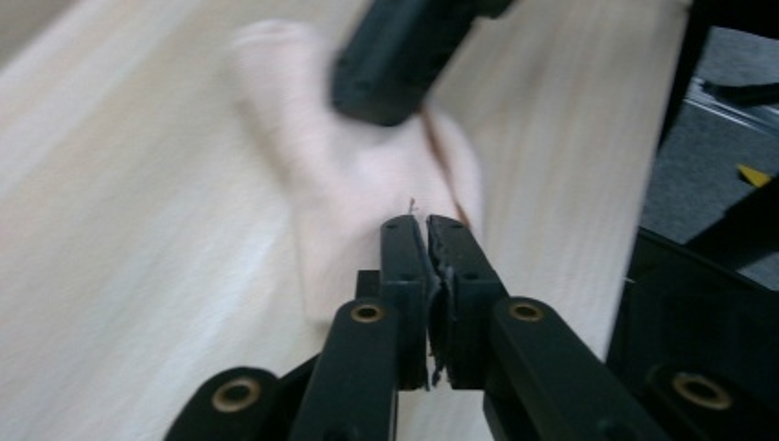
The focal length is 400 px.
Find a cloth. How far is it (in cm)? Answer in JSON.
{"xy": [364, 169], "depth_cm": 12.0}
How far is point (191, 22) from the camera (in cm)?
15.7
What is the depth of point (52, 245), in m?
0.12
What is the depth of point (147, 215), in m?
0.13
